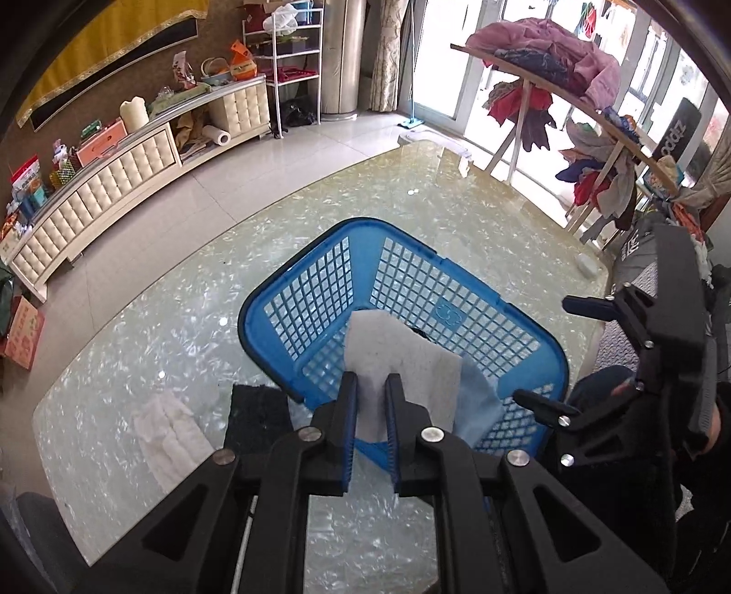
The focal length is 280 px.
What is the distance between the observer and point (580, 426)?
0.120 metres

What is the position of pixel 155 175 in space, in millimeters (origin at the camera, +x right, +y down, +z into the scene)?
(-1077, -662, 986)

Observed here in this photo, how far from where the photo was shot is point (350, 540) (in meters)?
0.223

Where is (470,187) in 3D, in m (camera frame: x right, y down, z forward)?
(0.220, -0.259, 0.542)

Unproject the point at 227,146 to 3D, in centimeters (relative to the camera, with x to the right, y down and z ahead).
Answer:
(-78.5, -88.6, 121.8)

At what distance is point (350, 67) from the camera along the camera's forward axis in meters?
1.275

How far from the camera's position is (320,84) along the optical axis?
128.0cm

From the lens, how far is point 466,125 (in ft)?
4.963

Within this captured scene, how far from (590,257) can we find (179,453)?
76.7 cm

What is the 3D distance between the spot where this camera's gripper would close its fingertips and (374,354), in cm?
2.1

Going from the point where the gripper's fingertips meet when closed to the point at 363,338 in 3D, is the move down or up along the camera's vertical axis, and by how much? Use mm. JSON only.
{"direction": "up", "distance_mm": 21}

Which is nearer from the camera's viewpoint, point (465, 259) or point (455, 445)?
point (455, 445)

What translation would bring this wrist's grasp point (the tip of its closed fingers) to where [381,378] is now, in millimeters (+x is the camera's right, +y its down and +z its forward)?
(5, -5, -16)

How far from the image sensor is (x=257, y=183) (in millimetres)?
1161

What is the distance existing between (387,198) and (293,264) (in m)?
0.319

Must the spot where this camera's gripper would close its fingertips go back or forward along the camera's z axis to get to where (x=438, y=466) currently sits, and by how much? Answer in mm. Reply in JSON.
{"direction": "back", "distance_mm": 66}

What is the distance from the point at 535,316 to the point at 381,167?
1.378 ft

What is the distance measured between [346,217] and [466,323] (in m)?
0.279

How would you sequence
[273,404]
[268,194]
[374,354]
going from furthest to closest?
[268,194] → [273,404] → [374,354]

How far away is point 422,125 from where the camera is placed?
1.620 m

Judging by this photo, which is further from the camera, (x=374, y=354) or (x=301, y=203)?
(x=301, y=203)

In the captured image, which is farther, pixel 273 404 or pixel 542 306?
pixel 542 306

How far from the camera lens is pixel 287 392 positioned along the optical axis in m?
0.182

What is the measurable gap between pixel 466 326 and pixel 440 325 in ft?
0.108

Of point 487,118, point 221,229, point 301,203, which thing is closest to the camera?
point 301,203

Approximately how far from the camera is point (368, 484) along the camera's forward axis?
0.259m
